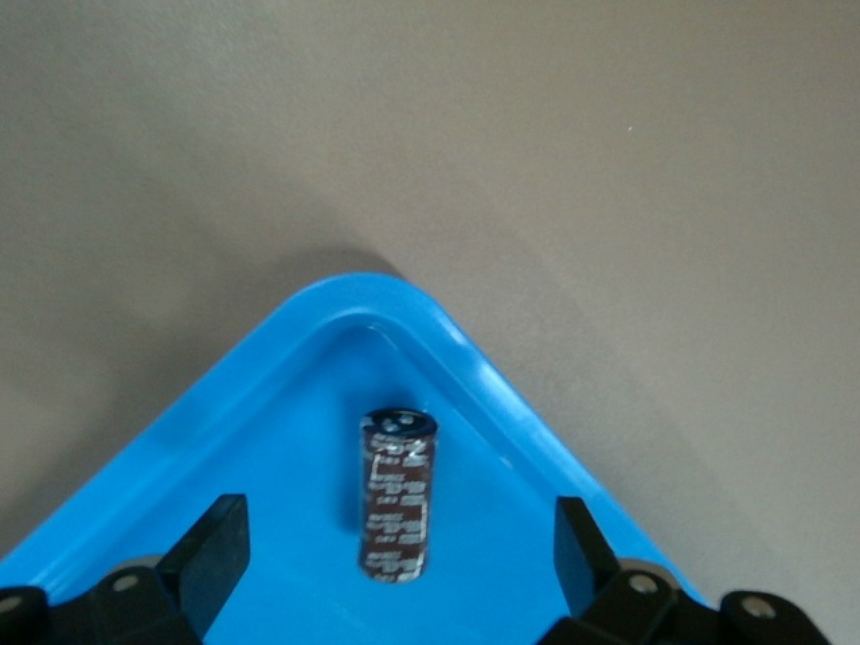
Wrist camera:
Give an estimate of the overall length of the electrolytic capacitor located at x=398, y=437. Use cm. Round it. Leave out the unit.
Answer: 6
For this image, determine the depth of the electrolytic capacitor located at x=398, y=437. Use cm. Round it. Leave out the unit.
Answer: 19
